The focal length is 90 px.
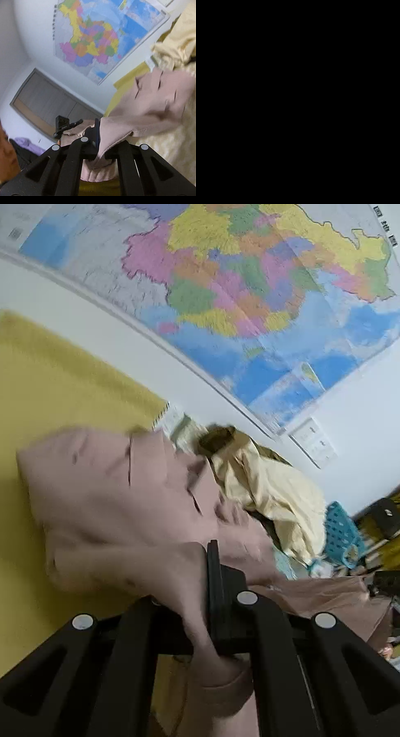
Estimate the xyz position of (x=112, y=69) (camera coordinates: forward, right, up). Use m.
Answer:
(0.720, 0.118, 0.226)

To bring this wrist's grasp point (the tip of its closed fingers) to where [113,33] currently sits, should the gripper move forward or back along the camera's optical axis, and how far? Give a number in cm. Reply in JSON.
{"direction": "forward", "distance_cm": 30.4}

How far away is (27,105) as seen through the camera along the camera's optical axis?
136.6 cm

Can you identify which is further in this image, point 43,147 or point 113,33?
point 43,147

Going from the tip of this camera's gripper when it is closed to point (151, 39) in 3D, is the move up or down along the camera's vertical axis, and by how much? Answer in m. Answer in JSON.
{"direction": "up", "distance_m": 0.335}

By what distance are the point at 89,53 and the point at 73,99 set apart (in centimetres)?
106.5

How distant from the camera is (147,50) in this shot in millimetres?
415

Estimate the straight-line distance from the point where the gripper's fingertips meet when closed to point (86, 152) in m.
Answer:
0.06

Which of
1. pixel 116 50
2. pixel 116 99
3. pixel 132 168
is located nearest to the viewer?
pixel 132 168

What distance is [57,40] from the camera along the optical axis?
66.5cm

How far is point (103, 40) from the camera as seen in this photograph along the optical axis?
0.51 meters

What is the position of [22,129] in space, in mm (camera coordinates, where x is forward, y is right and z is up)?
(1285, -1442, -590)

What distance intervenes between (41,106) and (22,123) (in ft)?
1.83

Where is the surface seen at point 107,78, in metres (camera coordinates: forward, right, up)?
(0.864, 0.087, 0.180)

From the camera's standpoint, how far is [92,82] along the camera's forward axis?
3.457 feet

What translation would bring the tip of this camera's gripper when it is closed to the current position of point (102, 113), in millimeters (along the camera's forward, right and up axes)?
(1554, 78, -252)

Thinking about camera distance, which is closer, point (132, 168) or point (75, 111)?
point (132, 168)

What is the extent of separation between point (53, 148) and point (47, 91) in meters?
1.71

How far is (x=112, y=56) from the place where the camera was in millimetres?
605

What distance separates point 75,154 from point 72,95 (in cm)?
161.9

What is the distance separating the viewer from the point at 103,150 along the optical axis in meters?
0.07

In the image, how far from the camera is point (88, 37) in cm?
52.9

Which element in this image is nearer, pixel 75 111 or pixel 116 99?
pixel 116 99

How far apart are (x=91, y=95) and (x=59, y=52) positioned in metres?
0.77

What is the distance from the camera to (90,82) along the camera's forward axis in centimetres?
107.9

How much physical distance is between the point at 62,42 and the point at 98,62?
1.236 feet

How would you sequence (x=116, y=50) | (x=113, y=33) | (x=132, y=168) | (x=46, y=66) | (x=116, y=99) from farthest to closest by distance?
1. (x=46, y=66)
2. (x=116, y=99)
3. (x=116, y=50)
4. (x=113, y=33)
5. (x=132, y=168)
